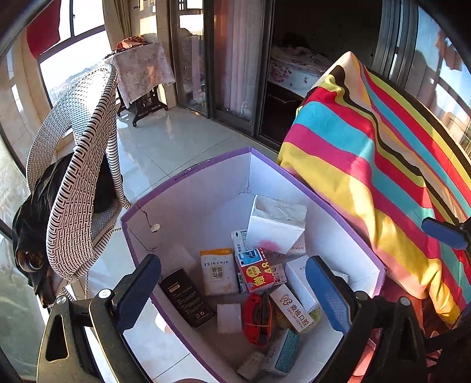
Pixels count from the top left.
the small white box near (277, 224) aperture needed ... 6.5 centimeters
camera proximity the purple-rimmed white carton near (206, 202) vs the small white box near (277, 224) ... the small white box
